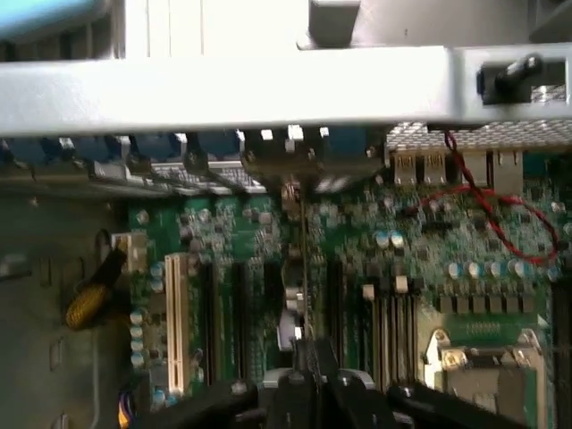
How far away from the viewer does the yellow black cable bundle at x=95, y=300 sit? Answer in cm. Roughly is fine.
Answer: around 17 cm
